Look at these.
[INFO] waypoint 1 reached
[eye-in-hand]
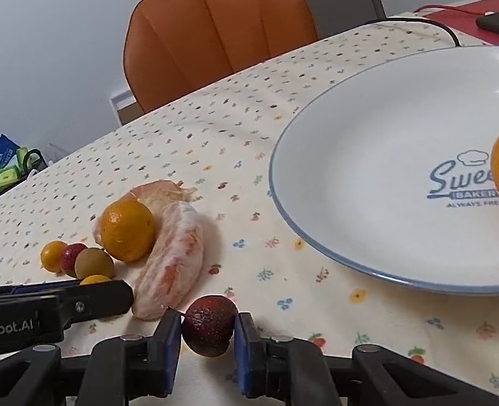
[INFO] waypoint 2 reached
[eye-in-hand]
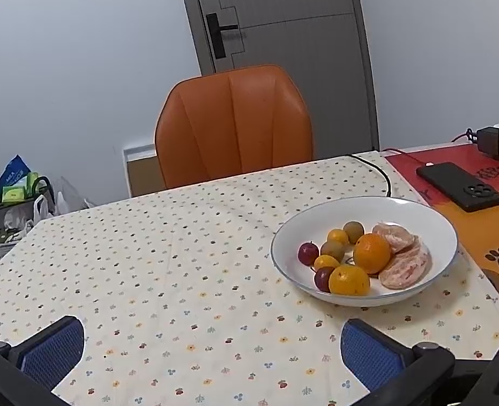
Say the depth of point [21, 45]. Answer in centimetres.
Approximately 181.3 cm
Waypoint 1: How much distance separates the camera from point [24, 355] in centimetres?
Approximately 7.7 cm
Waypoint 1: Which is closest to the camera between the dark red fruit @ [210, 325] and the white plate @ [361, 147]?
The dark red fruit
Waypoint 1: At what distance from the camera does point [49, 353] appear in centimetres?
Approximately 8.0 cm
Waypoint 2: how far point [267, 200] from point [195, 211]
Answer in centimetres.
Approximately 11.7 cm
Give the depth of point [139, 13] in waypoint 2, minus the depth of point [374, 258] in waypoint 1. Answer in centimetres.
167.6 cm
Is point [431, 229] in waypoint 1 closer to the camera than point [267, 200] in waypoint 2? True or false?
True
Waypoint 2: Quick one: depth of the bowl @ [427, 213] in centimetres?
Approximately 44.0 cm
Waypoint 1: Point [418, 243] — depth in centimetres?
Approximately 16.8 cm
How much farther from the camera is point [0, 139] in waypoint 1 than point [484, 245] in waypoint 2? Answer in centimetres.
137.8 cm
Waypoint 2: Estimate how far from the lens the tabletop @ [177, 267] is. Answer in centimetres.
Approximately 50.3 cm
